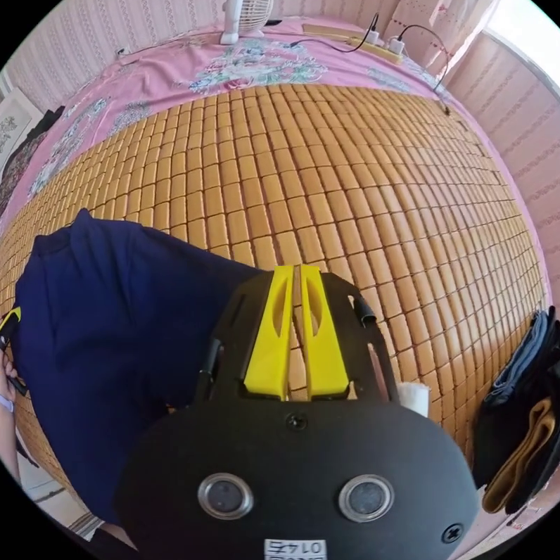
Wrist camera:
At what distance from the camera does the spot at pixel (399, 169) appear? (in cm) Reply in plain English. That's 21.3 cm.
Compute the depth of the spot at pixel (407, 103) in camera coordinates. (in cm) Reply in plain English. 24.9 cm.
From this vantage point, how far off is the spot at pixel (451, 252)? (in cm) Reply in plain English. Somewhere near 19.1 cm.
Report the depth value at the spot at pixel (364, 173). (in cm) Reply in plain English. The camera is 21.1 cm from the spot at pixel (364, 173).
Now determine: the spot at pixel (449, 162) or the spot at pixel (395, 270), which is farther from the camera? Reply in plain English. That's the spot at pixel (449, 162).
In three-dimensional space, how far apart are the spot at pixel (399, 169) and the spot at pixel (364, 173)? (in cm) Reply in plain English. They're about 6.1 cm apart.
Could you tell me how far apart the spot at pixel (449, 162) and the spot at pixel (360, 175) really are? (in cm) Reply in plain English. That's roughly 20.2 cm.
